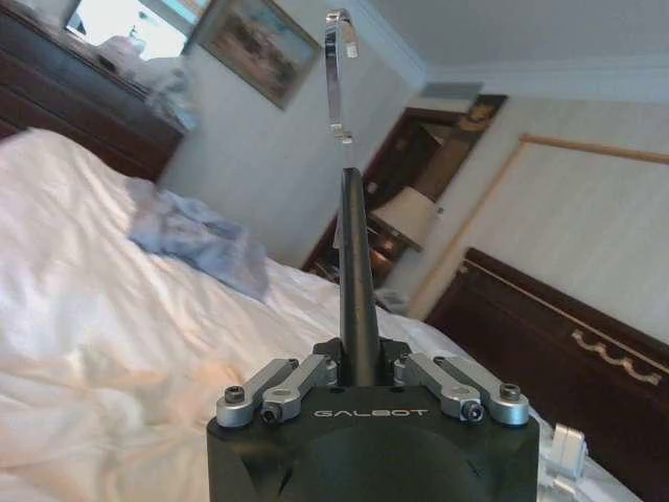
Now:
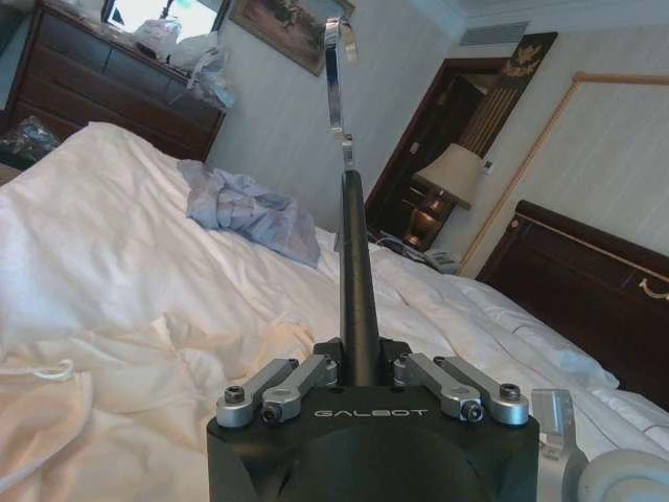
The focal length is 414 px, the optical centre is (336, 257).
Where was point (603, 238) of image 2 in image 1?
[543, 290]
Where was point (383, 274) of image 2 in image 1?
[331, 311]
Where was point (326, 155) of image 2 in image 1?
[285, 187]
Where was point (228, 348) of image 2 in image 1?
[152, 389]
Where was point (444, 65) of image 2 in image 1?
[405, 113]
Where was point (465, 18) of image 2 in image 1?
[427, 73]
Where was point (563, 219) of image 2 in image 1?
[508, 268]
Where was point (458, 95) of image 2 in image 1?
[416, 142]
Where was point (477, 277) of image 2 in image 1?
[425, 320]
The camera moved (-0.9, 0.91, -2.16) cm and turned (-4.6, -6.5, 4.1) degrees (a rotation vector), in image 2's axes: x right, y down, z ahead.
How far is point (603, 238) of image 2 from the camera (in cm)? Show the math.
Same point in image 1: (543, 290)
Lens distortion: small
Corrected for the turn = (543, 290) rotated by (4.6, 6.5, -4.1) degrees = (606, 240)
Shift in x = 606 - 603 = 3 px, too small to triangulate
Depth by eye ≈ 190.6 cm
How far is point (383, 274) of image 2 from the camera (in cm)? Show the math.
Same point in image 1: (331, 311)
Lens distortion: small
Corrected for the turn = (331, 311) rotated by (4.6, 6.5, -4.1) degrees = (381, 276)
Shift in x = 381 - 383 = -2 px, too small to triangulate
Depth by eye ≈ 152.5 cm
